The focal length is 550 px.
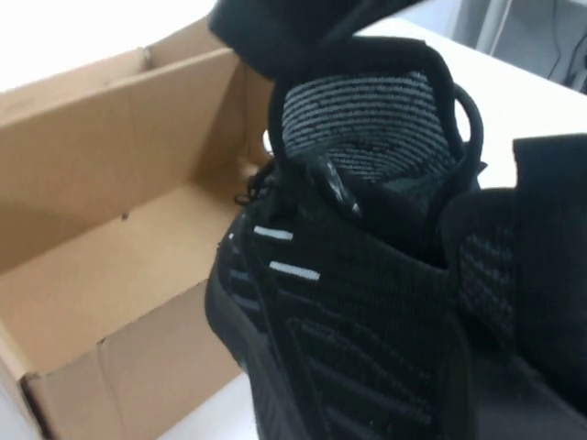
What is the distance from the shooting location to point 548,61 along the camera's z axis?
5.282ft

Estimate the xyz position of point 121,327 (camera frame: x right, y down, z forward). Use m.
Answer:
(-0.084, 0.048, 0.278)

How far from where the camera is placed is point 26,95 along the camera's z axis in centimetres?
60.9

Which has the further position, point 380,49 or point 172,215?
point 172,215

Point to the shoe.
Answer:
(348, 302)

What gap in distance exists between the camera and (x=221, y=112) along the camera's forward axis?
0.55 m

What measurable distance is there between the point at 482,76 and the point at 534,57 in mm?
981

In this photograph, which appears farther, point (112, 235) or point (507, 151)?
point (507, 151)

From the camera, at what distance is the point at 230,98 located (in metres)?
0.55

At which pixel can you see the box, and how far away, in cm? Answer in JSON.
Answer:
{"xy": [118, 275], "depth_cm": 47.2}

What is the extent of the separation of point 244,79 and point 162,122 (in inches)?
3.74

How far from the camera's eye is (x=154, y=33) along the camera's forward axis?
748 millimetres

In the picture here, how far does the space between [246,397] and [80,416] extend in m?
0.13

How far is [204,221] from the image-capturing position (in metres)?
0.53

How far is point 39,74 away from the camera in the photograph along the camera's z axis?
65.6cm

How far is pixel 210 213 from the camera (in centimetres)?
53.8

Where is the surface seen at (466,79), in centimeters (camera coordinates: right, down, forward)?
(24.5, -21.4, 78.1)

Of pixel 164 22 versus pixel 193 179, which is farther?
pixel 164 22
